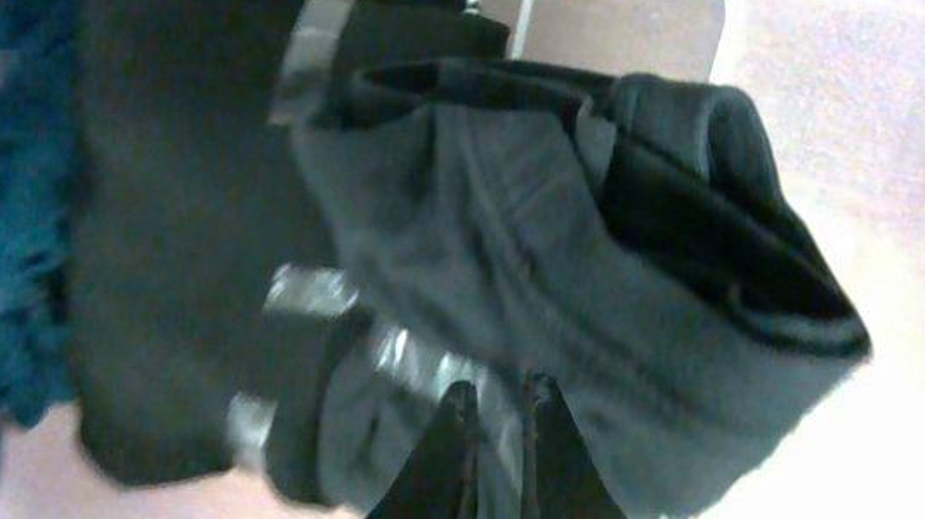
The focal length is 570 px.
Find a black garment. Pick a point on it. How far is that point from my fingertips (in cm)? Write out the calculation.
Where the fingertips would meet: at (476, 411), depth ≈ 9.5 cm
Black garment: at (649, 292), depth ≈ 10.2 cm
Forward = object depth − fingertip depth = 10.2 − 9.5 = 0.7 cm
Right of the fingertips ≈ 3.2 cm
Down from the fingertips ≈ -1.9 cm
Distance = √(forward² + right² + down²) = √(0.7² + 3.2² + (-1.9)²) = 3.8 cm
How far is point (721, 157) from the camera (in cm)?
11.1
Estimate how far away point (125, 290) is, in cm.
16.7
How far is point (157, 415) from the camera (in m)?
0.175
